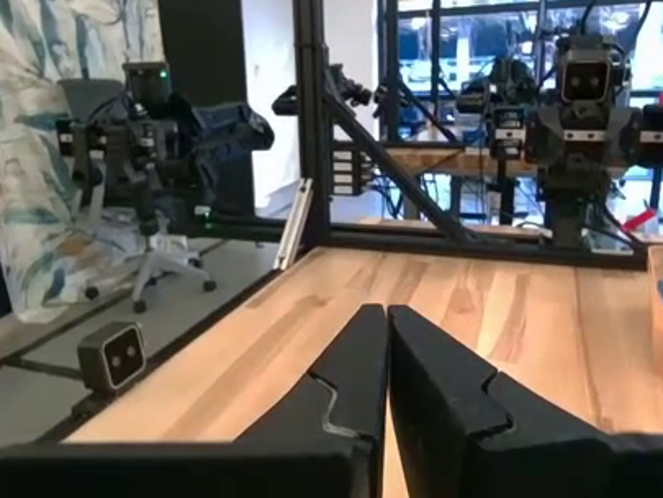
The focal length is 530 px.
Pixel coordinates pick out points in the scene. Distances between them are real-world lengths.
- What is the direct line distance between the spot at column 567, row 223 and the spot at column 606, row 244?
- It's about 6.1 centimetres.
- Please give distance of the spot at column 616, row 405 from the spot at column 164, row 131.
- About 66.1 centimetres.
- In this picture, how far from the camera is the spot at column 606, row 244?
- Its depth is about 70.0 centimetres.
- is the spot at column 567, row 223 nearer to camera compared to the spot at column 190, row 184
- yep
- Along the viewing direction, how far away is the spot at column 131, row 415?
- I'd estimate 43.0 centimetres.
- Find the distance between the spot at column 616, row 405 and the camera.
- Depth: 40.8 centimetres.
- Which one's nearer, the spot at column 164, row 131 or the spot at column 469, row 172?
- That's the spot at column 164, row 131.
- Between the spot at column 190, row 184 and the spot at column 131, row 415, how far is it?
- That's roughly 52.4 centimetres.
